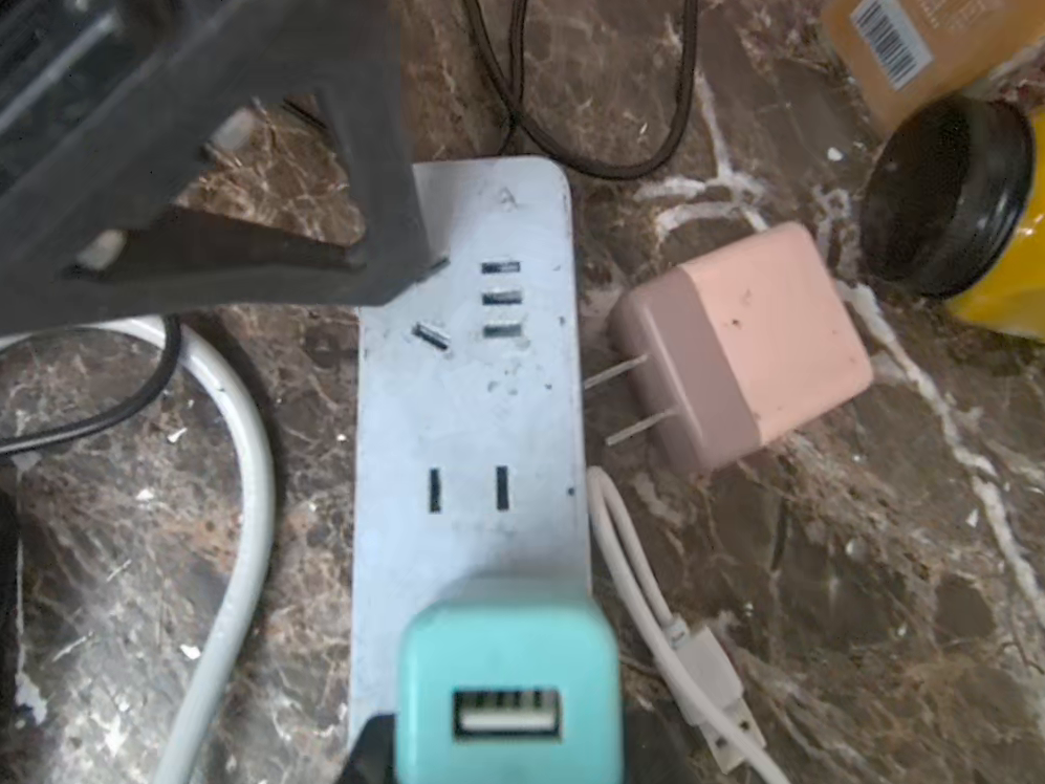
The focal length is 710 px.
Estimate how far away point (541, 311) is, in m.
0.140
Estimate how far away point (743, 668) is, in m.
0.168
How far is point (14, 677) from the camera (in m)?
0.152
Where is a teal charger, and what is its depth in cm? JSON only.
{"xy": [506, 770], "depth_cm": 7.7}
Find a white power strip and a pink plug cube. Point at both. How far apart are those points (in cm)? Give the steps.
White power strip: pixel (471, 379), depth ≈ 13.7 cm
Pink plug cube: pixel (742, 347), depth ≈ 15.3 cm
Offset across the image ≈ 5.8 cm
Depth offset = 15.3 − 13.7 = 1.6 cm
Total distance = √(offset across the image² + depth offset²) = √(5.8² + 1.6²) = 6.0 cm
